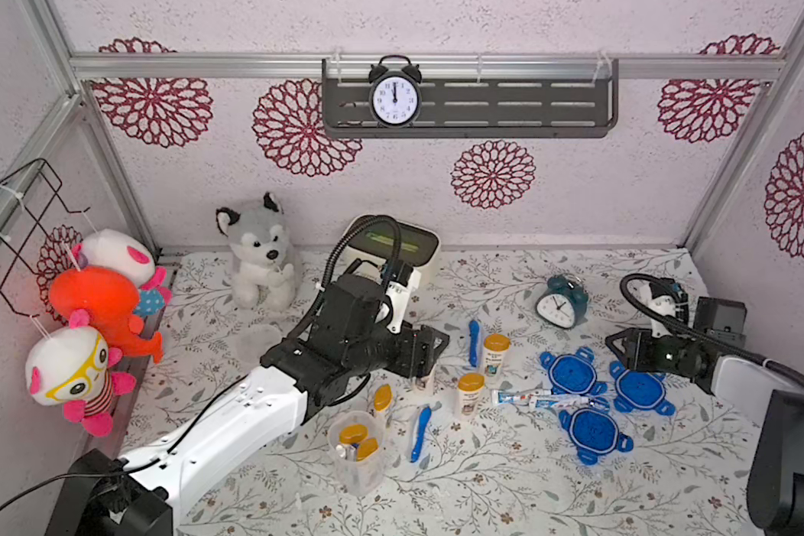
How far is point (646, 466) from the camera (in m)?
0.930
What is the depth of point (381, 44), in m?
0.936
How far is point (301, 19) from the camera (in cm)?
90.7
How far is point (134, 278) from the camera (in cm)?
99.6
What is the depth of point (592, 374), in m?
1.035
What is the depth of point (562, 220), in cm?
124.2
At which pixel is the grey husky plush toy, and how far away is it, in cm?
(264, 265), 101.7 cm
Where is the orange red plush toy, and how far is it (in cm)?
(106, 294), 90.7 cm
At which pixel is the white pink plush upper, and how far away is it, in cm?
(108, 248), 95.7 cm
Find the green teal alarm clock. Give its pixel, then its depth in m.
(563, 303), 1.070 m
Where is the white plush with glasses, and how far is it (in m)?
(70, 365), 0.817 m
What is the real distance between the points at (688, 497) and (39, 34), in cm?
124.8
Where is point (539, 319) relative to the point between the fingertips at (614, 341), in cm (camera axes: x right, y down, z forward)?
-9.5, -3.4, 13.4
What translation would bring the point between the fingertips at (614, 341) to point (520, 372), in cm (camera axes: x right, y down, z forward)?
-14.6, 6.2, 6.8
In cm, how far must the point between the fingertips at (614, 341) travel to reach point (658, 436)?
17.4
